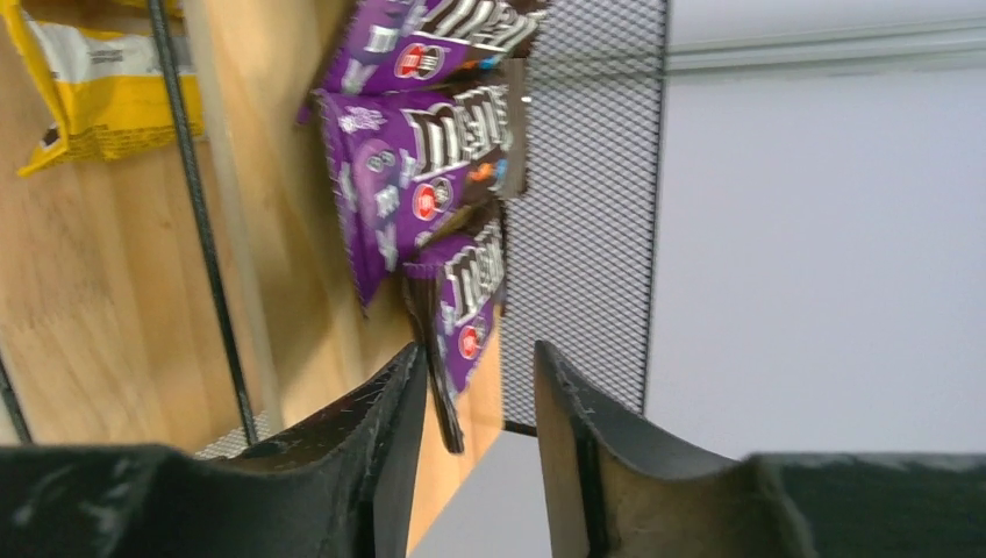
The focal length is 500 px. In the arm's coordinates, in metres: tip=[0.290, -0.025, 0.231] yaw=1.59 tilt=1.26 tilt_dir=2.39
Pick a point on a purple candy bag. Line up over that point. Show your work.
Purple candy bag: at (457, 273)
Spot straight below the gripper: (353, 336)
Gap right in the picture ≈ 0.020 m
Gap up in the picture ≈ 0.021 m
Picture right, in the arm's axes = (cos(yaw), sin(yaw)) = (cos(1.59), sin(1.59)) = (-0.019, 1.000)
Picture up, in the arm's axes = (-sin(yaw), cos(yaw)) = (-1.000, -0.019)
Move = gap right * picture right + gap up * picture up = 0.020 * (-0.019, 1.000) + 0.021 * (-1.000, -0.019) = (-0.021, 0.020) m
Goal = tip + move = (0.290, -0.025) + (-0.021, 0.020) = (0.269, -0.005) m
Length of the move = sqrt((-0.021)^2 + 0.020^2) = 0.029 m
Lined up before moving (within 0.02 m)? 0.029 >= 0.02, so no
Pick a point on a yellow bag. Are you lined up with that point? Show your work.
Yellow bag: at (93, 69)
Spot straight below the gripper: (353, 336)
Gap right in the picture ≈ -0.011 m
Gap up in the picture ≈ 0.097 m
Picture right, in the arm's axes = (cos(yaw), sin(yaw)) = (cos(1.59), sin(1.59)) = (-0.019, 1.000)
Picture up, in the arm's axes = (-sin(yaw), cos(yaw)) = (-1.000, -0.019)
Move = gap right * picture right + gap up * picture up = -0.011 * (-0.019, 1.000) + 0.097 * (-1.000, -0.019) = (-0.097, -0.013) m
Goal = tip + move = (0.290, -0.025) + (-0.097, -0.013) = (0.193, -0.038) m
Length of the move = sqrt((-0.097)^2 + (-0.013)^2) = 0.098 m
Lined up (within 0.02 m)? 0.098 >= 0.02, so no
